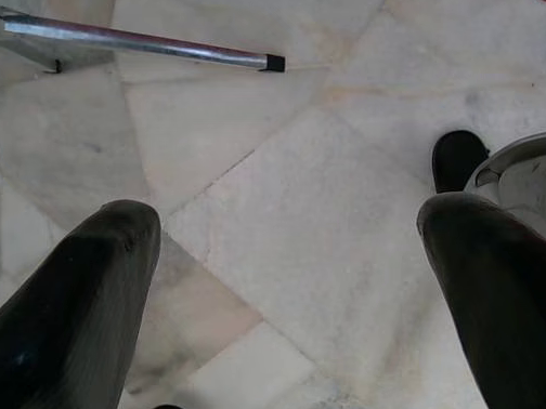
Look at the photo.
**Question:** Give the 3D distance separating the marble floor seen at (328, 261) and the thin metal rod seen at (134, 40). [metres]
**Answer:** ~0.399 m

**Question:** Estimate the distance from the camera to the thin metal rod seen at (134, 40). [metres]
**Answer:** ~0.476 m

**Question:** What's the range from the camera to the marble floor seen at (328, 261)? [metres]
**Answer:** ~0.660 m

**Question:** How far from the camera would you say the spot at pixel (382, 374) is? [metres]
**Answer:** ~0.664 m

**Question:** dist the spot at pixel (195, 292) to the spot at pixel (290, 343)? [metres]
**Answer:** ~0.175 m

